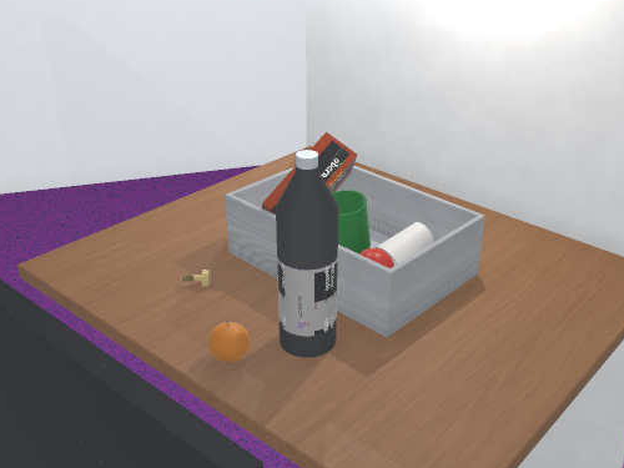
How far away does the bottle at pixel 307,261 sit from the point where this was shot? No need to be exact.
1.0 m

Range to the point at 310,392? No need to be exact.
1.0 m

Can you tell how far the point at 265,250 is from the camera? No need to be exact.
1.3 m

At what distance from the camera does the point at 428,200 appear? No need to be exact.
1.3 m

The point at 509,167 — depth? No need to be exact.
1.5 m

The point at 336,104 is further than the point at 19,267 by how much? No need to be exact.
0.4 m

